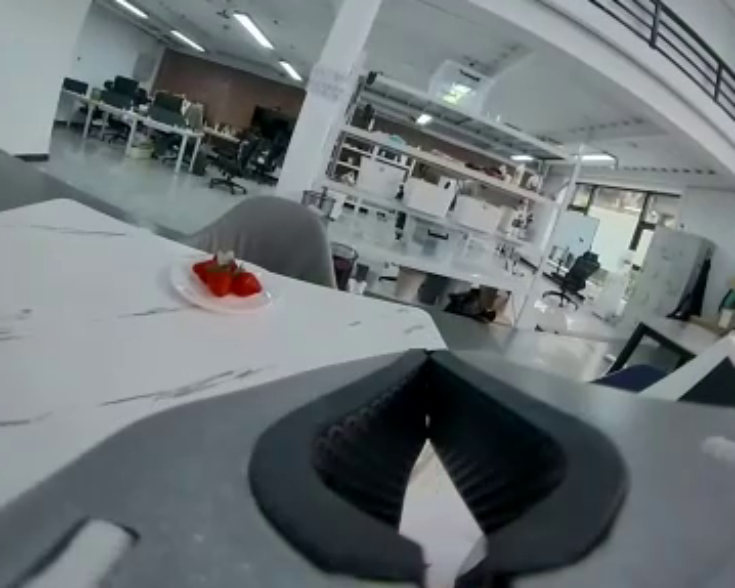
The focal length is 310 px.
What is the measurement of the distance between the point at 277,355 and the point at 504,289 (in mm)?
2670

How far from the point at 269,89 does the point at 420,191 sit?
4.895m

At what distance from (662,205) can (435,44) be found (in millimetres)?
4912

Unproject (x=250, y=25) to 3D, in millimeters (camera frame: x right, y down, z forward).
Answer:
(-1754, -3347, 3067)

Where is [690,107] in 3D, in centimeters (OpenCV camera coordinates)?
(316.2, -164.0, 161.0)

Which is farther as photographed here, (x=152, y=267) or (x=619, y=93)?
(x=619, y=93)

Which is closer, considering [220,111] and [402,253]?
[402,253]

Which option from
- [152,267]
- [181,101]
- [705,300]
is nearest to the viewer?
[152,267]

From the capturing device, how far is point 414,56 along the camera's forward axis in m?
3.312

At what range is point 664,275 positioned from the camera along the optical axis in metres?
3.343

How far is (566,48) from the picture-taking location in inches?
61.21

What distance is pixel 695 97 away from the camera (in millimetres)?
1517

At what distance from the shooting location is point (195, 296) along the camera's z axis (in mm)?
403

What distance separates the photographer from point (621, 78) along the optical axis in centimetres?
160.7

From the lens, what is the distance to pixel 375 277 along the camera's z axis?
285.8 cm

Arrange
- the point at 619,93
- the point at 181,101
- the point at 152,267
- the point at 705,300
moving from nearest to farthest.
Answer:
the point at 152,267 → the point at 619,93 → the point at 705,300 → the point at 181,101

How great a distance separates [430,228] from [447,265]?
1.235ft

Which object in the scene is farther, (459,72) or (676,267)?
(676,267)

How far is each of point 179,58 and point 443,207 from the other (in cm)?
653.7

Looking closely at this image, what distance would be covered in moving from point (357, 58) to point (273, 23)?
340.1 cm

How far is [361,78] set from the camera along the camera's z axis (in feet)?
6.431

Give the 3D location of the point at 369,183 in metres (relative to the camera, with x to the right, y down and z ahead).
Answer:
(-0.003, -0.794, 2.158)

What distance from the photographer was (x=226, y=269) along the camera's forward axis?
17.37 inches
